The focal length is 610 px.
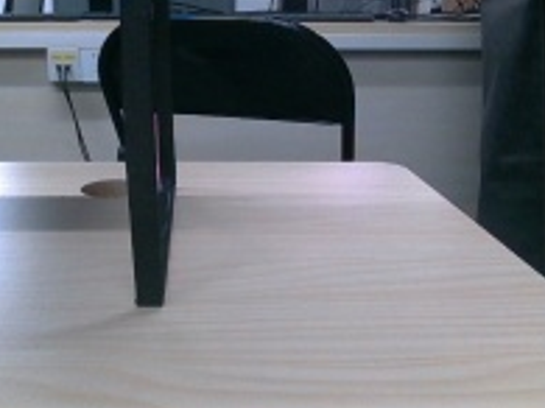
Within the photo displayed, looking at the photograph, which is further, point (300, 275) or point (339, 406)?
point (300, 275)

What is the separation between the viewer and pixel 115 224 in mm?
279

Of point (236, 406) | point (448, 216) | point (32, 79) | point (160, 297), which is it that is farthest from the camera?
point (32, 79)

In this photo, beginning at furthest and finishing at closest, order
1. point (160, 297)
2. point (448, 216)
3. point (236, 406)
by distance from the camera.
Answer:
point (448, 216)
point (160, 297)
point (236, 406)

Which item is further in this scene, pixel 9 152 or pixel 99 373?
pixel 9 152

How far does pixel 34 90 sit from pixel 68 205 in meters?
1.311

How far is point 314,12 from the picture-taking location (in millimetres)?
1911

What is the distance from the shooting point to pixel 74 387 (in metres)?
0.149

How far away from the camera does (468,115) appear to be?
1.515m

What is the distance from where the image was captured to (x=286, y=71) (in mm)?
905

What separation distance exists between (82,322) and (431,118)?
4.614 feet

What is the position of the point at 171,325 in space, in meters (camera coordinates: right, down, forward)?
(-0.031, 0.037, 0.184)

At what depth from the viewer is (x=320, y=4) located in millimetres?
1938

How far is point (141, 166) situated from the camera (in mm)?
181

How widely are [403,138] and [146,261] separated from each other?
1367 mm

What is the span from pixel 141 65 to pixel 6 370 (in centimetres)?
9.2

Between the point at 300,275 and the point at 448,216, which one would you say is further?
the point at 448,216

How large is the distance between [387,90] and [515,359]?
52.48 inches

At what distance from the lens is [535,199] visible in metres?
1.116

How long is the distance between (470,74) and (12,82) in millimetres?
1116

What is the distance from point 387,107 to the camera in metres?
1.470

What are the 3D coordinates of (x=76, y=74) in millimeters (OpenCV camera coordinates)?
(-499, -331, 1502)

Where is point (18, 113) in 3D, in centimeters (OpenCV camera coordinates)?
(-64.9, -23.2, 148.9)
